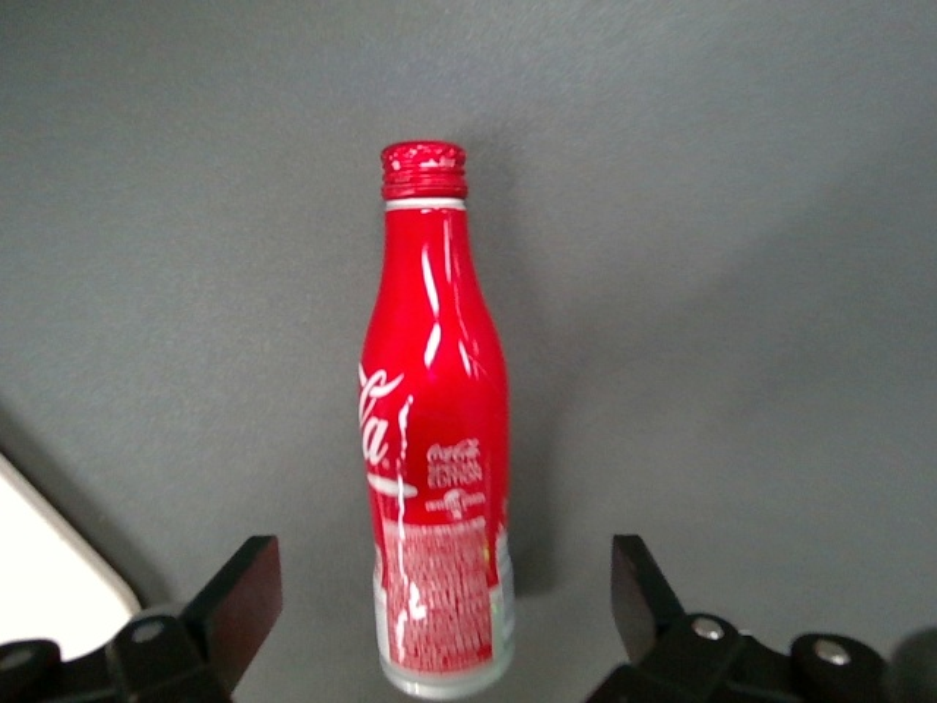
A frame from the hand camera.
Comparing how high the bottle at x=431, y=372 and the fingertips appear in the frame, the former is higher.
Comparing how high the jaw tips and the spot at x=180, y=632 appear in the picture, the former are higher.
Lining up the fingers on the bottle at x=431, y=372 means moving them 0.004 m to the left and 0.044 m up.
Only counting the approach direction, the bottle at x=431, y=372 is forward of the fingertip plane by 0.024 m.
